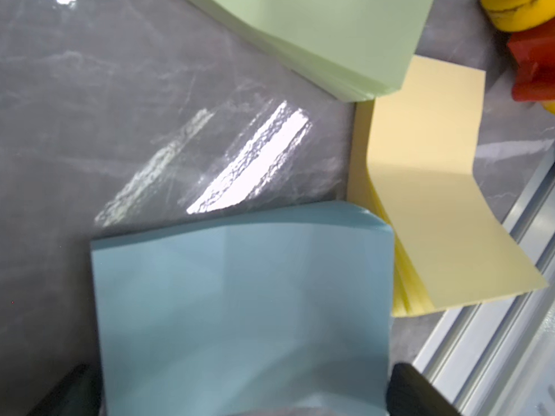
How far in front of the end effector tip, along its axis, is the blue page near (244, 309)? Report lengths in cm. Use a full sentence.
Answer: The fingertips would come level with the blue page near (244, 309) after a forward move of 1.1cm.
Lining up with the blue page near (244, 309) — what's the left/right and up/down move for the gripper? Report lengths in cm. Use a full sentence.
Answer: To aim the arm at the blue page near (244, 309), jog it 0.0cm to the left and 1.3cm up.
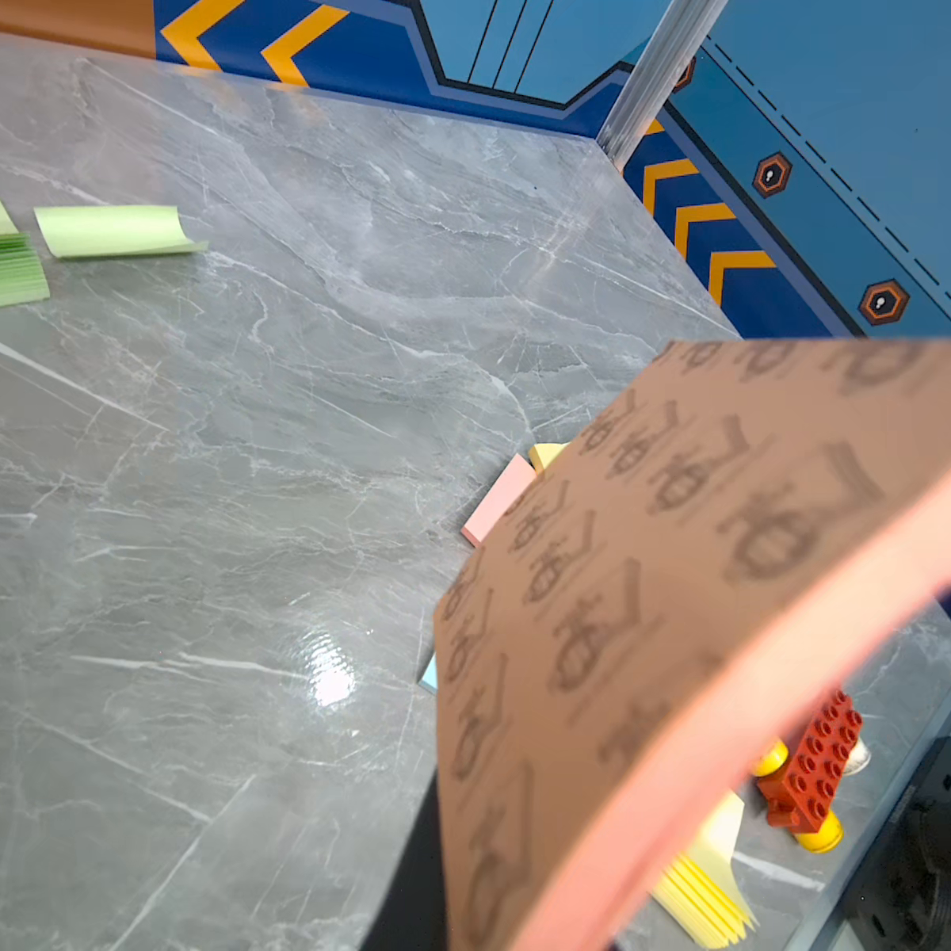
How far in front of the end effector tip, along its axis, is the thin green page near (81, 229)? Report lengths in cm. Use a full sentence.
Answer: The fingertips would come level with the thin green page near (81, 229) after a forward move of 28.2cm.
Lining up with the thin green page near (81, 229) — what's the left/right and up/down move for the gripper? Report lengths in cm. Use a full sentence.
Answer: To aim the arm at the thin green page near (81, 229), jog it 24.4cm to the left and 6.3cm up.
